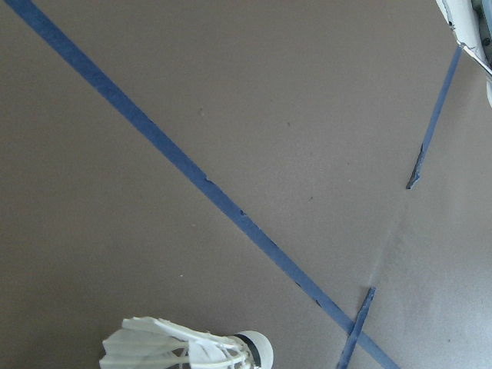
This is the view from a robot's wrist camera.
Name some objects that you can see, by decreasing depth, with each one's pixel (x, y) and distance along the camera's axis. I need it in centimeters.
1. blue tape strip: [445, 88], 43.8 cm
2. blue tape strip: [351, 342], 28.1 cm
3. blue tape strip: [31, 14], 17.7 cm

